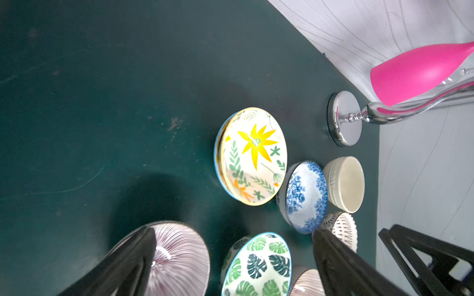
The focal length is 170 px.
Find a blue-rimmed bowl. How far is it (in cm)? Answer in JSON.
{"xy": [302, 196], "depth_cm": 29.5}
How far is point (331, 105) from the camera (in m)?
0.436
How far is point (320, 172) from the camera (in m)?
0.308
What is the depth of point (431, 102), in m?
0.326
